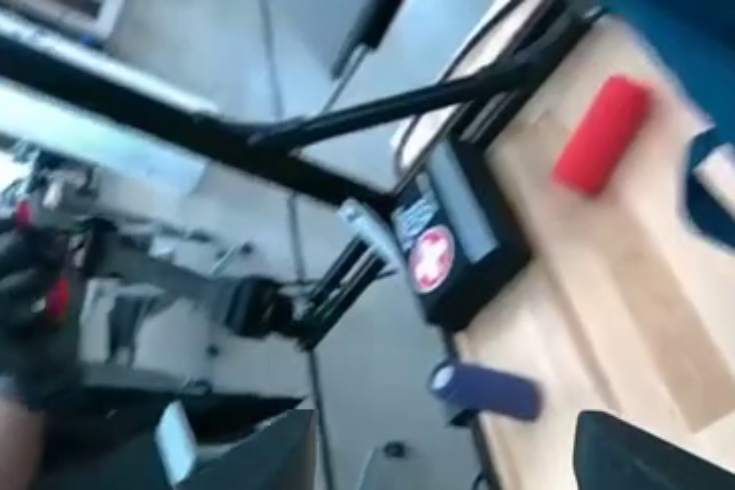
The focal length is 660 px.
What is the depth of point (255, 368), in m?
3.26
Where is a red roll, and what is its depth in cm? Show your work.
Location: (614, 117)
Edge pixels: (571, 188), (635, 83)
Apparent span = √((635 - 571)² + (188 - 83)²) = 123 px
Real span ≈ 10.2 cm
Depth = focal length × real span / apparent span = 660 × 10.2 / 123 = 54.7 cm
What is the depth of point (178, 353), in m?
3.88
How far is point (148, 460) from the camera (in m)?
1.69
